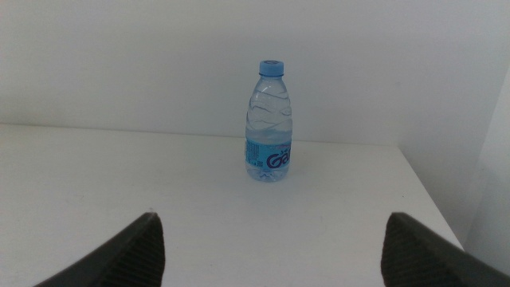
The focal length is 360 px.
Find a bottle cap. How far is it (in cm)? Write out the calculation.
Location: (272, 67)
Edge pixels: (260, 68), (283, 68)
Size in pixels = 283 - 260 = 23 px
Physical size ~ 3.0 cm
Depth = focal length * physical size / size in pixels = 360 * 3.0 / 23 = 47.0 cm
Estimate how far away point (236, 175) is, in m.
0.531
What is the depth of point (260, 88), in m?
0.480
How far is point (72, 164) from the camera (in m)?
0.542
